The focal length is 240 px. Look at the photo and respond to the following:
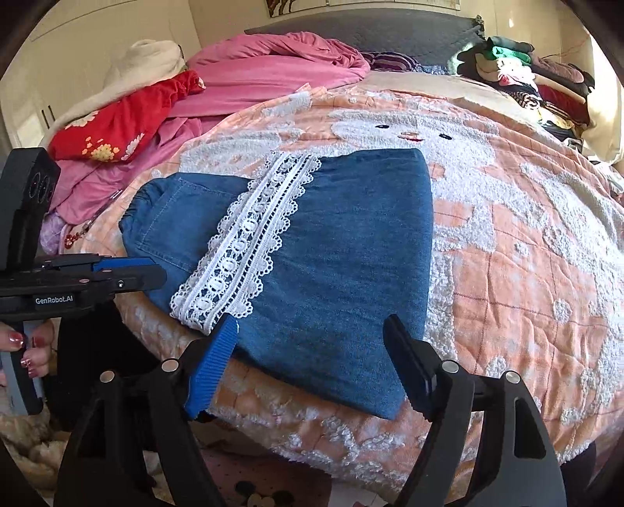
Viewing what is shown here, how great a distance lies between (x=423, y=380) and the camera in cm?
6.7

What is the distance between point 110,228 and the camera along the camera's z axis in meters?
0.315

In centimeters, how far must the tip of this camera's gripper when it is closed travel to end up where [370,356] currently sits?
4.3

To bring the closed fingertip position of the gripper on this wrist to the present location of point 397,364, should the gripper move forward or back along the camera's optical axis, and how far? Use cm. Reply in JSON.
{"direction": "back", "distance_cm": 4.0}

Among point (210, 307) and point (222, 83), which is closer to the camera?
point (210, 307)

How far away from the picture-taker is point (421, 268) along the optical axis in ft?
0.512

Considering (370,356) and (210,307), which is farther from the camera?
(210,307)

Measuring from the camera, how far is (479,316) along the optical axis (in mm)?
133

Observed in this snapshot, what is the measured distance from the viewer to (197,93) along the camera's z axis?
52.7 centimetres

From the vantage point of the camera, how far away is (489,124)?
1.070 feet

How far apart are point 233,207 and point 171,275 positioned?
8.8cm

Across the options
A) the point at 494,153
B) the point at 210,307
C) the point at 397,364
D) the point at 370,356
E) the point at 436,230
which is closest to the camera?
the point at 397,364

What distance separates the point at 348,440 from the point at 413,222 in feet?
0.540

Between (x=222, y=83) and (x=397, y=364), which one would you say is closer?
(x=397, y=364)

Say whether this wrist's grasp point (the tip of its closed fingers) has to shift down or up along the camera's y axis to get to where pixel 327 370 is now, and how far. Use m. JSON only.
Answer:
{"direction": "down", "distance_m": 0.030}

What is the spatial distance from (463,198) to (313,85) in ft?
2.545

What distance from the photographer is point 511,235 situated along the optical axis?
0.544 ft

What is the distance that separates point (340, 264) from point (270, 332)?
0.220 ft

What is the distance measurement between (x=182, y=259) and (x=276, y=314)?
11.8cm

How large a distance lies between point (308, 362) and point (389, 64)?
74.32 inches

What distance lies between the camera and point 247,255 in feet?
0.606

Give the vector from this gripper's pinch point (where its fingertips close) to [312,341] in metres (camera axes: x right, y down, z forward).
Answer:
(0.001, 0.017, 0.015)

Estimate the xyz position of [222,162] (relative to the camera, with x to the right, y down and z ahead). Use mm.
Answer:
(-155, -168, 385)

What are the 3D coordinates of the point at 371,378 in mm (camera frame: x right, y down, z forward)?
(36, 71, 122)

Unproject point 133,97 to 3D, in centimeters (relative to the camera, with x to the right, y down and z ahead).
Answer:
(-51.8, -46.7, 43.7)

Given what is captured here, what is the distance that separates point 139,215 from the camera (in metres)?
0.232

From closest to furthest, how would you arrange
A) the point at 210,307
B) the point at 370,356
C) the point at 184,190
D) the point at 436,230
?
the point at 370,356, the point at 210,307, the point at 436,230, the point at 184,190
